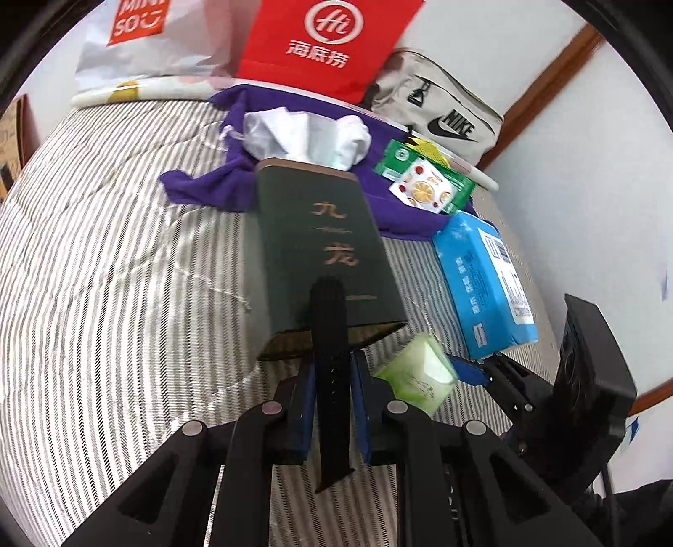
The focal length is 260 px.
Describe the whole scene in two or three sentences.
A black gripper reaches over a striped fabric surface towards a dark green box with gold Chinese characters. Around the box are a purple cloth with a crumpled white cloth on it, a blue pack and some green packets. Along the far edge are a red bag, a white bag with an orange-red logo and a pale Nike bag.

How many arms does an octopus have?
An octopus has eight arms.

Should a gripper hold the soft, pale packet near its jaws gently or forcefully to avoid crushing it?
Gently.

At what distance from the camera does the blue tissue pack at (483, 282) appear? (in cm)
22.4

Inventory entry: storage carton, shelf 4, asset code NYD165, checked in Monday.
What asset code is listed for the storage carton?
The asset code listed is NYD165.

